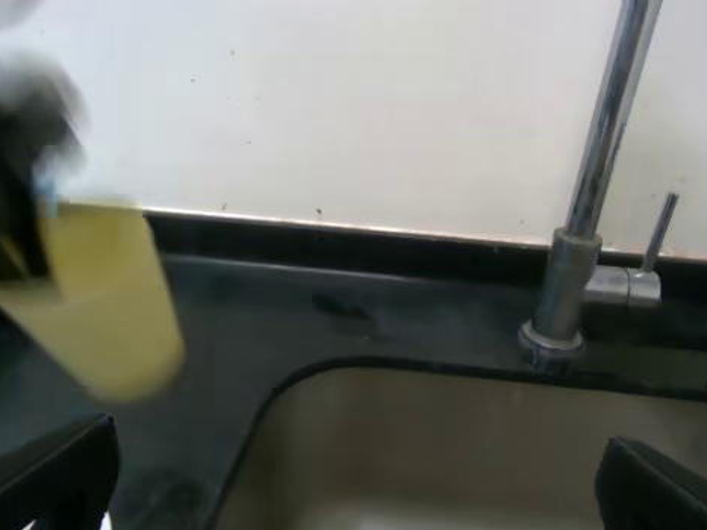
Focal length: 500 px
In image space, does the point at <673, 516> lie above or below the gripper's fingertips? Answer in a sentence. The point at <673, 516> appears below the gripper's fingertips in the photo.
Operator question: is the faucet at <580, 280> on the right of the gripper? Yes
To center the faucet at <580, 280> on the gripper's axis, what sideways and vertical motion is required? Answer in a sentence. Aligning the claw with the faucet at <580, 280> in the gripper's own frame takes 16.7 centimeters to the right and 10.8 centimeters down.
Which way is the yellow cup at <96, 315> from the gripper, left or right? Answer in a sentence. With respect to the fingers, the yellow cup at <96, 315> is located on the left.
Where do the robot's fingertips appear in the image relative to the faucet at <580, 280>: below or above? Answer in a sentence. In the image, the robot's fingertips are below the faucet at <580, 280>.
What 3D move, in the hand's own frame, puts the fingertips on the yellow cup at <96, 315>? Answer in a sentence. Measured from the fingertips in the gripper's frame, the yellow cup at <96, 315> lies 11.7 centimeters to the left, 4.0 centimeters down and 11.0 centimeters forward.
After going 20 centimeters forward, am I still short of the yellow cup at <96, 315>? No
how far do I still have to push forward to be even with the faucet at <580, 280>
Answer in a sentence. The axial distance from the jaws to the faucet at <580, 280> is 27.0 centimeters.
